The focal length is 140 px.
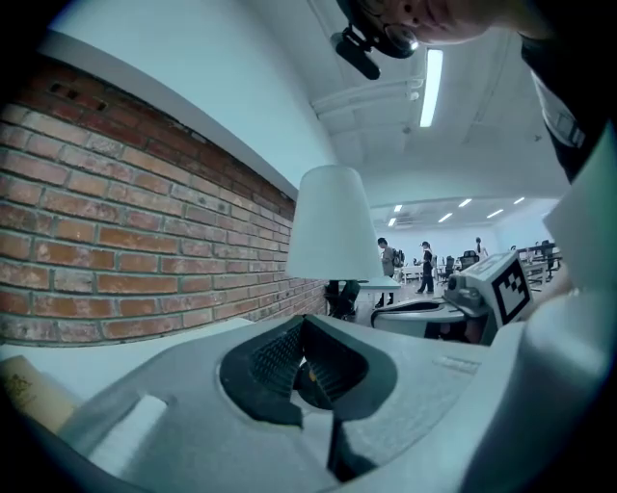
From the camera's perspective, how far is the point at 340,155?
262.3 centimetres

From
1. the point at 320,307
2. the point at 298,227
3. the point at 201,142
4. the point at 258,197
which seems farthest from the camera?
the point at 320,307

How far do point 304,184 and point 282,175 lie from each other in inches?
21.90

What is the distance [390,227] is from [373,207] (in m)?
3.251

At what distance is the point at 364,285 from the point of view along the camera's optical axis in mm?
1463

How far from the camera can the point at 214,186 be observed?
49.0 cm

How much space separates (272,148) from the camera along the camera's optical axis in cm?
62.8

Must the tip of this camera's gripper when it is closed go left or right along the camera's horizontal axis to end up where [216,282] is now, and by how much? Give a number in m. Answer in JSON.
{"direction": "left", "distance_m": 0.348}

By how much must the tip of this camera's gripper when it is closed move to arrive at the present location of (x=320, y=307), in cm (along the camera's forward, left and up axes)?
(134.5, -12.7, -61.2)

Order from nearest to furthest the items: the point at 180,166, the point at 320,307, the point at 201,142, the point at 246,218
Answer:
the point at 180,166 < the point at 201,142 < the point at 246,218 < the point at 320,307

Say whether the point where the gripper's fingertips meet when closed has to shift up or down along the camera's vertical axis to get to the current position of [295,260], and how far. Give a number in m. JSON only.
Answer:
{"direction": "up", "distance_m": 0.031}

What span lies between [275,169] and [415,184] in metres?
2.869

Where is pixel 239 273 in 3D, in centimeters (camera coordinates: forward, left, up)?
(58.7, 29.4, -12.7)

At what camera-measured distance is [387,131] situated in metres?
2.054

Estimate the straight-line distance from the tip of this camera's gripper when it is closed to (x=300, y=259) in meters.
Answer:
0.094

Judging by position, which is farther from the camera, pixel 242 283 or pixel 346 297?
pixel 242 283

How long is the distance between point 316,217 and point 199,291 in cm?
48.2

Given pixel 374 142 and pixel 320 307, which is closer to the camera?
pixel 320 307

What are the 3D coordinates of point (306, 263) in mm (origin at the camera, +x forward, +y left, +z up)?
(188, 2, -24)

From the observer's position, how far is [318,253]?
0.183 meters

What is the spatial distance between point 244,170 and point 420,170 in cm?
320.7

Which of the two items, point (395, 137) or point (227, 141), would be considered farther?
point (395, 137)

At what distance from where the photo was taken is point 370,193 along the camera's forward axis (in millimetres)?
2666

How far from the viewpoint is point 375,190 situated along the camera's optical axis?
2.631 metres

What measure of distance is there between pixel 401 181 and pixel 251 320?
318.7 centimetres

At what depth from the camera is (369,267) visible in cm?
18.3

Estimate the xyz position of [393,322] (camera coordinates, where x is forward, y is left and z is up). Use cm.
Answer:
(13.3, -9.3, -8.4)
